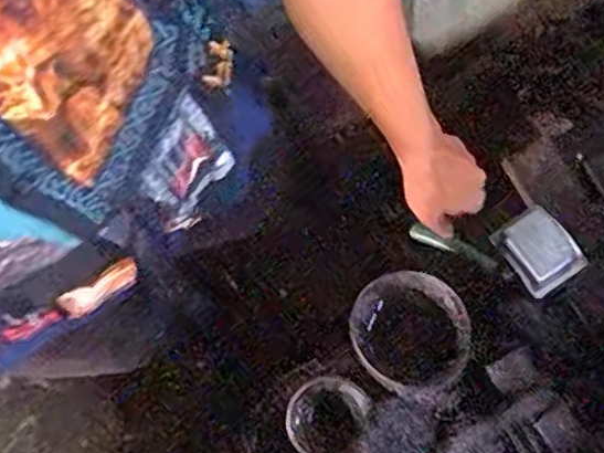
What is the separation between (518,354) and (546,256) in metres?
0.11

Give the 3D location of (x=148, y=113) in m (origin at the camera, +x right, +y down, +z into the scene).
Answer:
(-0.091, -0.068, 0.408)

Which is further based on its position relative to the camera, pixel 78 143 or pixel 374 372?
pixel 374 372

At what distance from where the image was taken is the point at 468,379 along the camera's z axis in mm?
604

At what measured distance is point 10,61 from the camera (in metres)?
0.27

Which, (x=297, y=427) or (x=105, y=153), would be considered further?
(x=297, y=427)

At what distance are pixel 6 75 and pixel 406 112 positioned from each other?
295 millimetres

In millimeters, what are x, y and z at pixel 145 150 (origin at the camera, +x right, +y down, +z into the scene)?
(-93, -46, 409)

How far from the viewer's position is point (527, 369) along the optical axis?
60.1 cm

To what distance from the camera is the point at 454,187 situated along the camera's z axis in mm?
567

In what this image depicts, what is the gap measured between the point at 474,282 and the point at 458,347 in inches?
3.25

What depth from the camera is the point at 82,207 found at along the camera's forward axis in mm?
370

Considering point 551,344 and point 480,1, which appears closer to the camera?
point 551,344

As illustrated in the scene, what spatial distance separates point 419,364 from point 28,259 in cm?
37.5

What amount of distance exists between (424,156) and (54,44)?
313 millimetres

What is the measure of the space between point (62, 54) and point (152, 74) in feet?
0.34

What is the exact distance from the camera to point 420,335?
63.0 centimetres

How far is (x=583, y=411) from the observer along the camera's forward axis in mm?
567

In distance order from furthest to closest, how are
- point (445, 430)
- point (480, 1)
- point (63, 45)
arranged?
point (480, 1) → point (445, 430) → point (63, 45)

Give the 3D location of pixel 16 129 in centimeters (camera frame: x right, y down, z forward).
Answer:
(-12.4, -4.2, 30.6)

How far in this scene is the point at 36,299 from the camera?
1.576 ft

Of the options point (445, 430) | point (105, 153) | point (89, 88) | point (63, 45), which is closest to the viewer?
point (63, 45)

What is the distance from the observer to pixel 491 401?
590 millimetres
